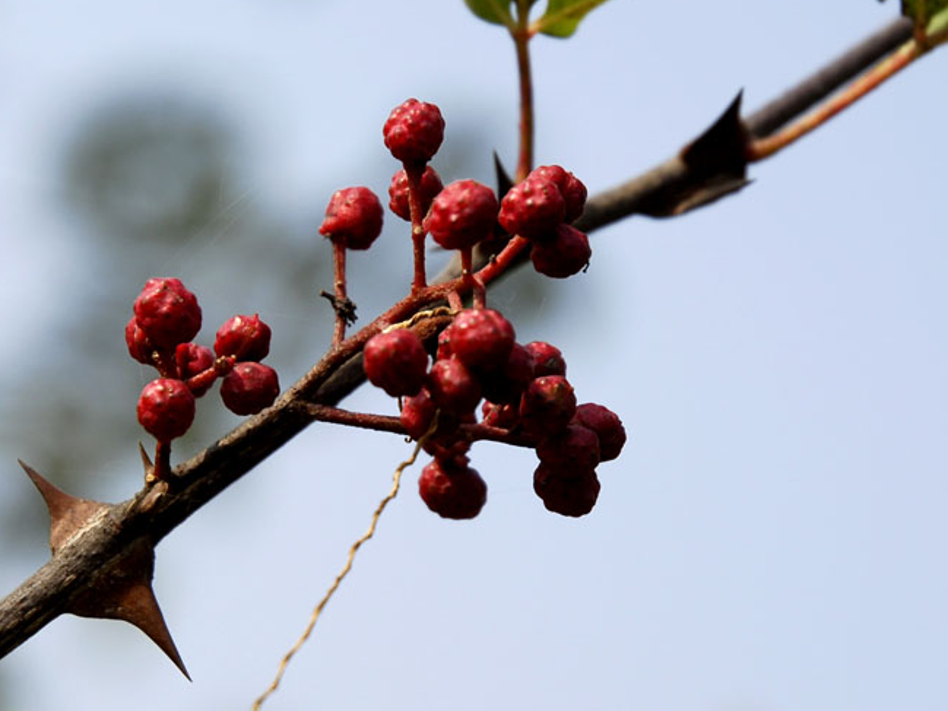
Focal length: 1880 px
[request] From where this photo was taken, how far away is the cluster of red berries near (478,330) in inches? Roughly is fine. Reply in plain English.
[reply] Looks like 5 inches.
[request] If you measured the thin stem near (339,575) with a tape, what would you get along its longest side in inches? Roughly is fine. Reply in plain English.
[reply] It comes to about 1 inch.
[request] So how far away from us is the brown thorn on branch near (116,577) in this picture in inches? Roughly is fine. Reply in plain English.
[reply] It's 5 inches away.
